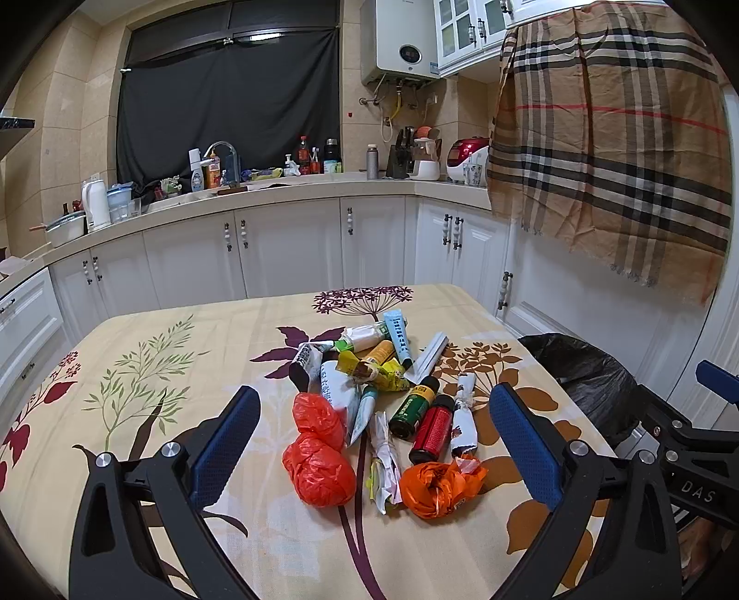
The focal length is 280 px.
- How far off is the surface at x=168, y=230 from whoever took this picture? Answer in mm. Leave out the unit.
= 902
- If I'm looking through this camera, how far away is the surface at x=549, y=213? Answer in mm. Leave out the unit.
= 508
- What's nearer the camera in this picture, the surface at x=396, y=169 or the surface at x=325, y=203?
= surface at x=325, y=203
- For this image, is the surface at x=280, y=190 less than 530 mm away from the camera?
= no
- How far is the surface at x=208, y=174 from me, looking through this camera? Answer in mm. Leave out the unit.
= 1304
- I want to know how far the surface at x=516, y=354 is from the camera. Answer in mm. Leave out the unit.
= 317
